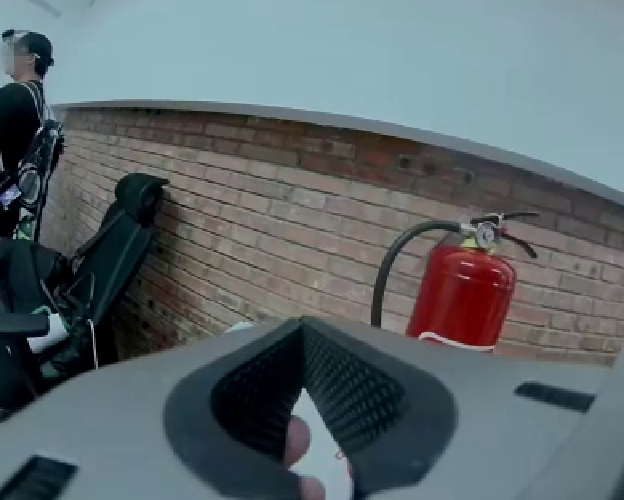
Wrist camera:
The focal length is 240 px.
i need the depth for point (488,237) 28.7cm
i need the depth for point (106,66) 78.1cm
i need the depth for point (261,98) 60.1cm
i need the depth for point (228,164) 80.2cm
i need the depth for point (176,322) 89.5cm
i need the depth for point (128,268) 61.5cm
